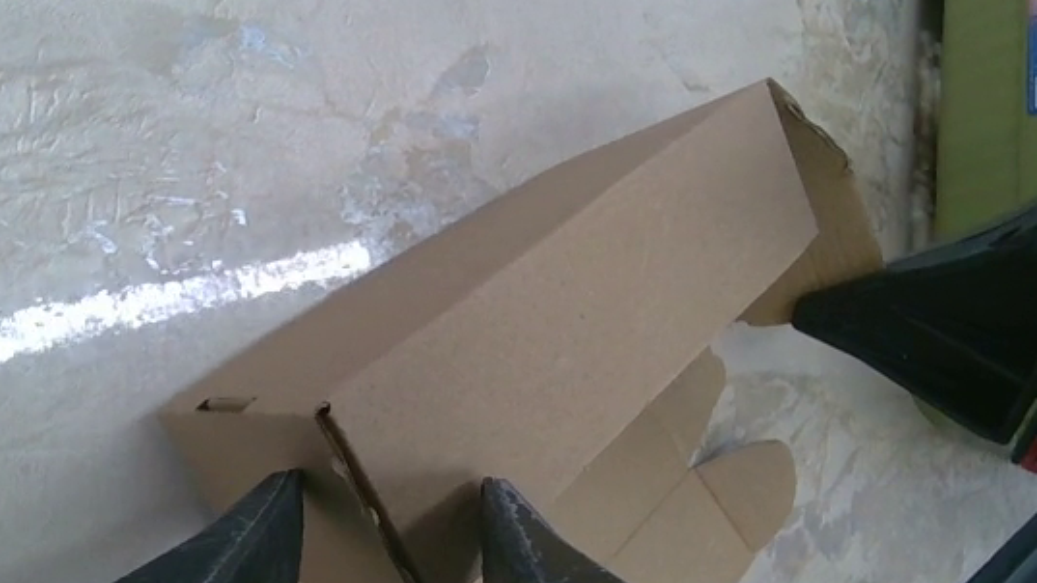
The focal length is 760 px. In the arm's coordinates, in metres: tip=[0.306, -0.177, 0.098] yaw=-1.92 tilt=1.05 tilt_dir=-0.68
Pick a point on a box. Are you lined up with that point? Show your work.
Box: pixel (528, 350)
Going straight down, the gripper lands at: (390, 491)
Gap right in the picture ≈ 0.030 m
Gap up in the picture ≈ 0.029 m
Picture right, in the arm's axes = (cos(yaw), sin(yaw)) = (cos(-1.92), sin(-1.92)) = (-0.342, -0.940)
Picture up, in the arm's axes = (-sin(yaw), cos(yaw)) = (0.940, -0.342)
Move = gap right × picture right + gap up × picture up = 0.030 × (-0.342, -0.940) + 0.029 × (0.940, -0.342) = (0.017, -0.038) m
New position = tip + move = (0.306, -0.177) + (0.017, -0.038) = (0.323, -0.215) m
Distance to move = √(0.017² + (-0.038)²) = 0.042 m
Lined up (within 0.02 m)? 0.042 ≥ 0.02, so no
